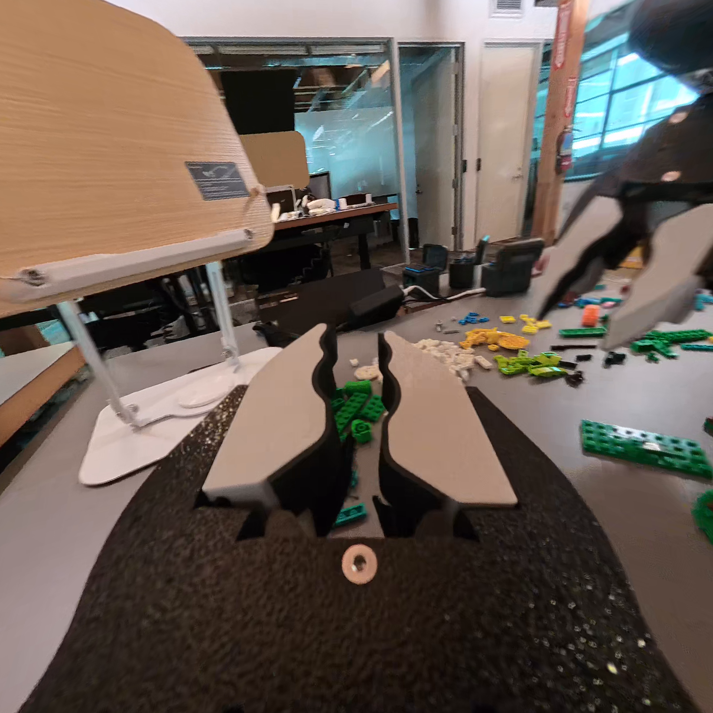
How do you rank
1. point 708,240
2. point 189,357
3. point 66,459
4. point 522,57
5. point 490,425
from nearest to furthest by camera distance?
point 490,425
point 708,240
point 66,459
point 189,357
point 522,57

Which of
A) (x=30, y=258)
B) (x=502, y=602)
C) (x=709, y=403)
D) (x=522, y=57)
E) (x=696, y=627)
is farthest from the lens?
(x=522, y=57)

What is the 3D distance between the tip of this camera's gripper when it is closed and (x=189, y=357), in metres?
0.424

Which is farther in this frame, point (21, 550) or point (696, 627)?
point (21, 550)

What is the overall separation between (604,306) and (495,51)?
5.183 metres

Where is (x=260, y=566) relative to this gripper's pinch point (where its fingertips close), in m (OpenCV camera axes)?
(-0.016, 0.044, -0.095)

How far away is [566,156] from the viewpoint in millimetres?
3032

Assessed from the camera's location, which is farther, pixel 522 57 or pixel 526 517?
pixel 522 57

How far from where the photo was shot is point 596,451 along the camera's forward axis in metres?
0.210

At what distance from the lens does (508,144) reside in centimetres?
429.7

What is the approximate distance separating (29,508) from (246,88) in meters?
1.535

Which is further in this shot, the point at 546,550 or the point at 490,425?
the point at 490,425

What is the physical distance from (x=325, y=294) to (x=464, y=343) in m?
0.289

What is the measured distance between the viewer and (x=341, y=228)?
1669 mm

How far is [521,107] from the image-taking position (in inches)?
163.67

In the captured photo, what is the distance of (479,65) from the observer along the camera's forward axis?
370.9cm

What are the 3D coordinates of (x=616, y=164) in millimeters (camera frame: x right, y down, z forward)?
(181, -134, 208)

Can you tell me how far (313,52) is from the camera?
3.148m

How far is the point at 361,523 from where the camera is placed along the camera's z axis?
18.9cm

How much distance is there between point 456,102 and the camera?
3.892 metres

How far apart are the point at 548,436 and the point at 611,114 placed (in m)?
6.413

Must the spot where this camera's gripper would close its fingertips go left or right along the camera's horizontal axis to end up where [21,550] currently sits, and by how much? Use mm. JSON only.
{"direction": "left", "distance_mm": 231}

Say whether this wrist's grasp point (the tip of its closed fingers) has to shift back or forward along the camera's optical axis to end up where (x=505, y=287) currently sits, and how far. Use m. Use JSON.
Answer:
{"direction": "forward", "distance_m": 0.371}

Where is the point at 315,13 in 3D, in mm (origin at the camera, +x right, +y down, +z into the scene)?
(-399, -3360, 2934)

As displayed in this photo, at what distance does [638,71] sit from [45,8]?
21.714 feet

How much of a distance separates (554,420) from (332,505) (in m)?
0.189

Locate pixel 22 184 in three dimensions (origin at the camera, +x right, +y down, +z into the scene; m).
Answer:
(-0.233, -0.120, 0.209)
